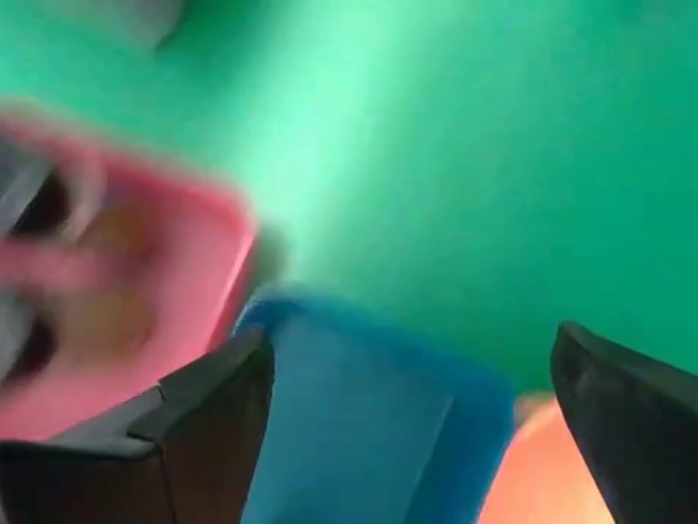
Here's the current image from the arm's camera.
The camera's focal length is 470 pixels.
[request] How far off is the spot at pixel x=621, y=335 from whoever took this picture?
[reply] Estimated at 27.7 centimeters.
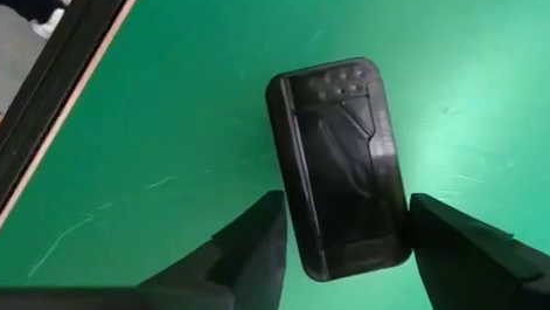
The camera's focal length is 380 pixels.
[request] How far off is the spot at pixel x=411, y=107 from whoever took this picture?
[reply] Estimated at 17.5 centimeters.
